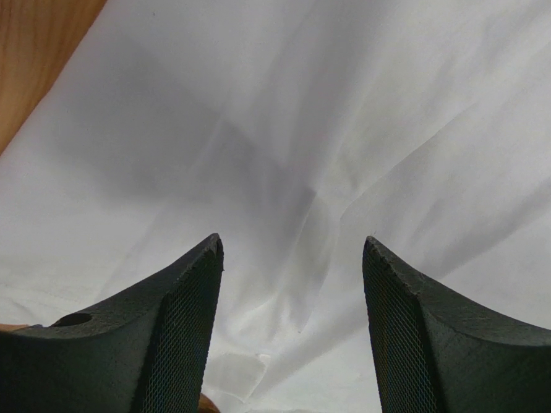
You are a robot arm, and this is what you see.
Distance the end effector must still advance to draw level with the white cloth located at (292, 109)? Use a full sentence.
The gripper's remaining advance to be level with the white cloth located at (292, 109) is 4.4 centimetres.

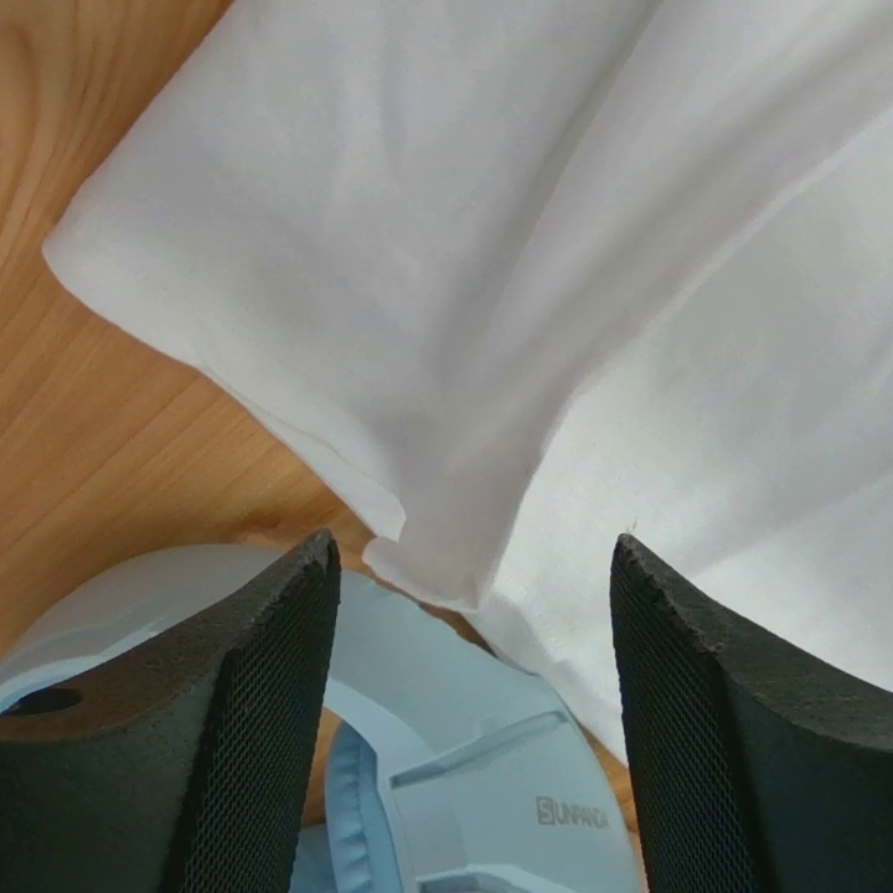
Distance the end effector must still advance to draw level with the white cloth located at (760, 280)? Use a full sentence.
The gripper's remaining advance to be level with the white cloth located at (760, 280) is 7.4 centimetres.

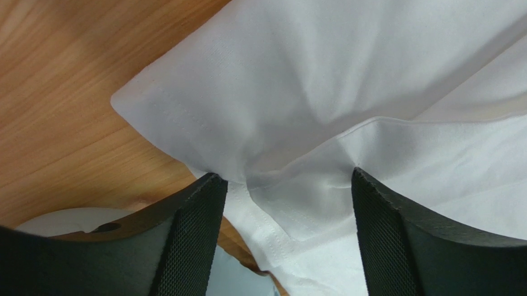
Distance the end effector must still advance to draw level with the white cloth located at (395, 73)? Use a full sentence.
The gripper's remaining advance to be level with the white cloth located at (395, 73) is 2.3 centimetres.

